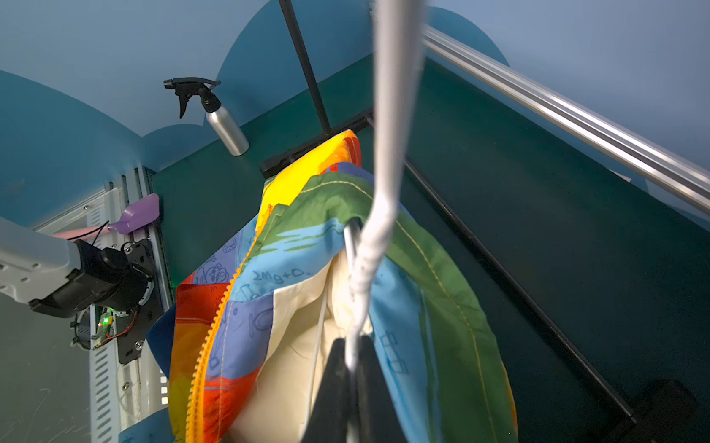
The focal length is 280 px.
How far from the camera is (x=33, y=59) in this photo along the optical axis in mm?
446

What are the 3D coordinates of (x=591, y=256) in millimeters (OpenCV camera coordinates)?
(340, 46, 426)

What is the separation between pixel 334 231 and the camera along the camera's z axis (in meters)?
0.135

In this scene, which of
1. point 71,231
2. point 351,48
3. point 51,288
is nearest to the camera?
point 51,288

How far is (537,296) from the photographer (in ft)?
1.351

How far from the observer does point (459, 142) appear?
22.12 inches

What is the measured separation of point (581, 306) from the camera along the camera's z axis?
39.9 cm

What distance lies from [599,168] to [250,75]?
28.57 inches

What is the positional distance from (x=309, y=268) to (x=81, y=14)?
640 millimetres

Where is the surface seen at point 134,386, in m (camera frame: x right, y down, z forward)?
(-0.329, 0.227, 0.432)

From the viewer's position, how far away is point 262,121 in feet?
2.266

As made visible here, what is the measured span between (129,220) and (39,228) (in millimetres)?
249

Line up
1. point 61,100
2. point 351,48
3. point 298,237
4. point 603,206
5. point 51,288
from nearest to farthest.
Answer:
point 298,237 → point 51,288 → point 603,206 → point 61,100 → point 351,48

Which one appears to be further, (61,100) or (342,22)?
(342,22)

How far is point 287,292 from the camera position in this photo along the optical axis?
148mm

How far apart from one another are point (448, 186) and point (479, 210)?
6.6cm

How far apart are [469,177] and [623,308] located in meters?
0.262

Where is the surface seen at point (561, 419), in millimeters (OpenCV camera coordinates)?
(233, 207, 349)

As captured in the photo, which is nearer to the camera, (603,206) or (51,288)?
(51,288)

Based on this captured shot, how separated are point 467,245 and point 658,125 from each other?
1.022 ft

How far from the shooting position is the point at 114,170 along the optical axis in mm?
634

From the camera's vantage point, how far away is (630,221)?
442 millimetres

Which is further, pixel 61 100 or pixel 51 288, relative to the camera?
pixel 61 100
